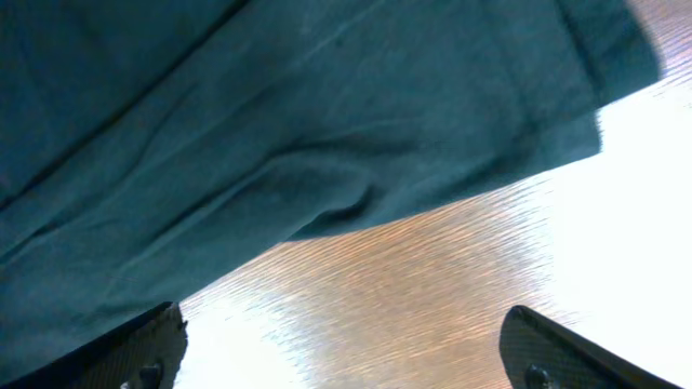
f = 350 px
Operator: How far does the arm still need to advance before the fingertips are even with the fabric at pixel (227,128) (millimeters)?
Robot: 123 mm
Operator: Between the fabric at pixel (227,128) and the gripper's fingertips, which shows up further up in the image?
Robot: the fabric at pixel (227,128)
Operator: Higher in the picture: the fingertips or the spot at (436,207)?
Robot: the spot at (436,207)
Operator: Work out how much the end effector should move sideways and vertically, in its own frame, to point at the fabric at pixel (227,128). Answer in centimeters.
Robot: 7 cm left, then 2 cm up
